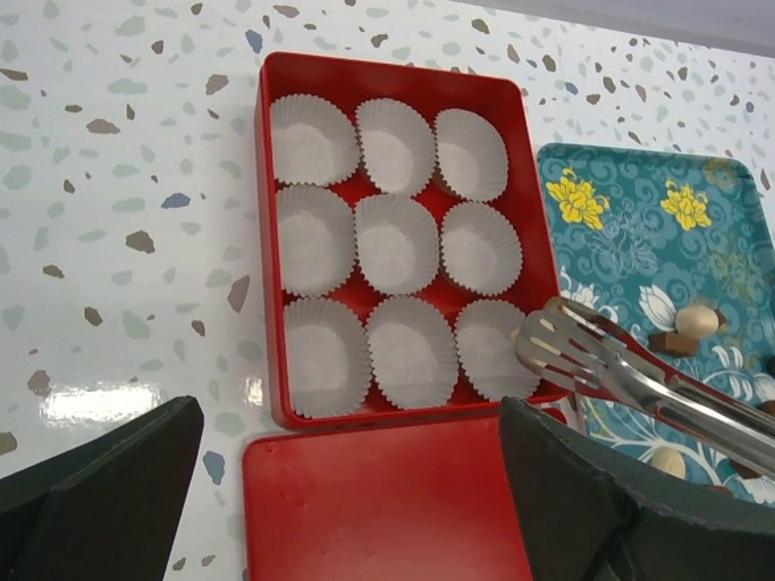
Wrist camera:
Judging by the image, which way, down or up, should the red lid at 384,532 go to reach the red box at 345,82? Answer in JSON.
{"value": "up"}

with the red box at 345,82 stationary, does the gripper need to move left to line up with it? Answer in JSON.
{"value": true}

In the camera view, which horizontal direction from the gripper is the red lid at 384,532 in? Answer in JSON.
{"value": "right"}

